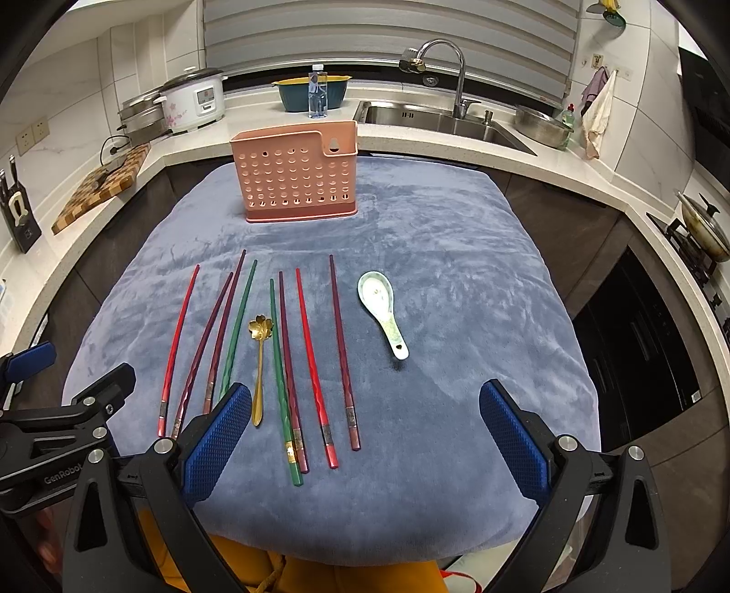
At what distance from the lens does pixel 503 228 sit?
17.24 inches

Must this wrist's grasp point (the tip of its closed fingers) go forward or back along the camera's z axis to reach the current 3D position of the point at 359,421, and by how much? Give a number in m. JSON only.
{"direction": "forward", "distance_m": 0.108}

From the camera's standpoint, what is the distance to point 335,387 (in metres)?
0.257

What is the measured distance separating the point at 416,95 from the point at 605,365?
1.305 m

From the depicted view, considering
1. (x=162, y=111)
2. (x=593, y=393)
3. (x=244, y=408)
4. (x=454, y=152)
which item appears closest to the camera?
(x=244, y=408)

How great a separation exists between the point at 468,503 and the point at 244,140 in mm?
491

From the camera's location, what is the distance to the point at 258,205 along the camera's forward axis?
0.407m

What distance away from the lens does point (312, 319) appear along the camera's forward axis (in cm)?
30.6

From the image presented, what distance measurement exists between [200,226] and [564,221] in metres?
1.002

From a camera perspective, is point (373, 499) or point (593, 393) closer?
point (373, 499)

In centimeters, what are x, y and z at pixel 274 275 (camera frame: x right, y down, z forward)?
(-11.7, -3.9, 34.4)

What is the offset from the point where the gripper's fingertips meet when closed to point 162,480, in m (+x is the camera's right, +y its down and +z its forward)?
(-0.056, 0.010, -0.079)

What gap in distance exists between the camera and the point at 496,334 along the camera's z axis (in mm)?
296

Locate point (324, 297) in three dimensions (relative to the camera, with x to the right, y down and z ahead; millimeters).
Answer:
(-49, -10, 325)

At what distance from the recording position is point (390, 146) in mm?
611

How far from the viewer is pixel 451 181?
0.537 m

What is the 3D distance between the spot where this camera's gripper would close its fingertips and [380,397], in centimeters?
13.2

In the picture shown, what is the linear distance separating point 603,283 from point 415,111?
1.016 meters

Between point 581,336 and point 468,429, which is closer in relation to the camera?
point 468,429

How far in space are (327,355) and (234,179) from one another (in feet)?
1.628

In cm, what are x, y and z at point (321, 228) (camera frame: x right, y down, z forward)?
(-6.8, -11.8, 41.4)

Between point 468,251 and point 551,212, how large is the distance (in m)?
0.594

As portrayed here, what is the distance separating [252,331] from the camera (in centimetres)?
29.0

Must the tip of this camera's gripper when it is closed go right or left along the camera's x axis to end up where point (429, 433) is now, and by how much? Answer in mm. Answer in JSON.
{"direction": "right", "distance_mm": 55}

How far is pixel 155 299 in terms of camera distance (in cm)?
30.8

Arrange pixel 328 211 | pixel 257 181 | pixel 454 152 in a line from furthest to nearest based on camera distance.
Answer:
pixel 454 152 > pixel 328 211 > pixel 257 181
